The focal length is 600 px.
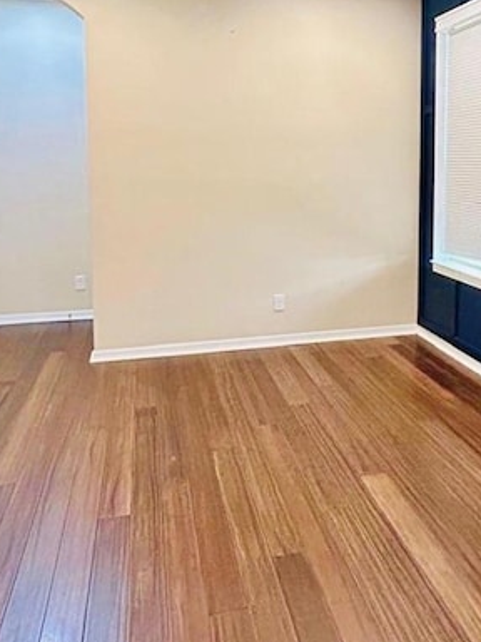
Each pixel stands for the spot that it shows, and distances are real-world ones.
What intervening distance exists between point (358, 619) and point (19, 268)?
4.31m

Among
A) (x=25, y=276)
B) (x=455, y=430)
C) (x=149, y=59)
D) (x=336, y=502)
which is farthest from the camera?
(x=25, y=276)

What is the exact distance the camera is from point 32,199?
5250mm

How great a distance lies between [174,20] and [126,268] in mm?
1744

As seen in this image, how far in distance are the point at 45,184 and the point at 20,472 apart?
9.82ft

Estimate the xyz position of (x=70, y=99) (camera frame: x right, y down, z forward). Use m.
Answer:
(-1.47, -1.95, 5.07)

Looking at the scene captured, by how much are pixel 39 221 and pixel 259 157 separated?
7.20ft

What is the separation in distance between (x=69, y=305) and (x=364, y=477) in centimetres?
357

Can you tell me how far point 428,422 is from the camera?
323cm

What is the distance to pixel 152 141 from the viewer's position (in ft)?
13.3

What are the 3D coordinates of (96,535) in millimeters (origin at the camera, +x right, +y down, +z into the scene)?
(-525, 763, 2512)

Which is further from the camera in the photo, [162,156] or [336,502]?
[162,156]

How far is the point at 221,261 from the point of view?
4.37 metres

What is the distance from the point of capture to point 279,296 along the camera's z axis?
452 cm

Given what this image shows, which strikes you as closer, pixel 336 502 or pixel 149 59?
pixel 336 502

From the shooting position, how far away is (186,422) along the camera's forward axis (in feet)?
11.1

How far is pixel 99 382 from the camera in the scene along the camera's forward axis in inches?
158

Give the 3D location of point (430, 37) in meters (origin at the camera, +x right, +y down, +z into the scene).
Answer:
(1.42, -2.12, 4.04)

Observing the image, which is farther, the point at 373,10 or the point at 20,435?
the point at 373,10

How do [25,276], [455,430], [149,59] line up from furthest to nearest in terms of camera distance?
[25,276]
[149,59]
[455,430]

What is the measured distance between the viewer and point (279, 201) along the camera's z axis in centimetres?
433

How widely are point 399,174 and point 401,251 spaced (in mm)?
608

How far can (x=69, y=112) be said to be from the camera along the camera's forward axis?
5091mm
